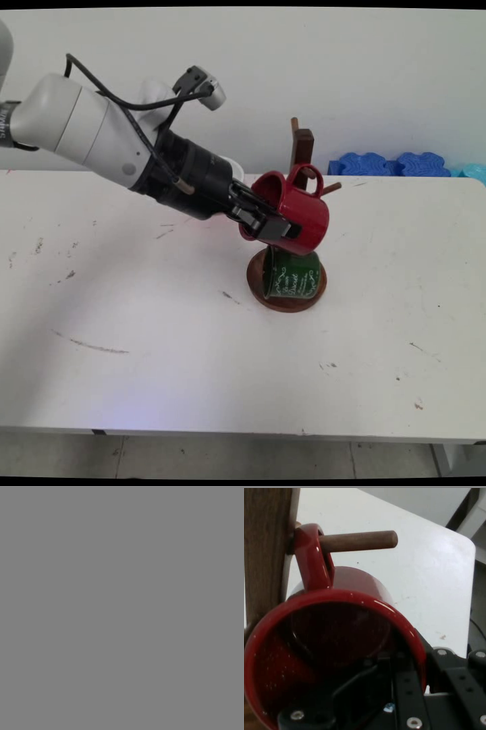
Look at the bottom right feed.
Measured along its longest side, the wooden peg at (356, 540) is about 4.0 cm.
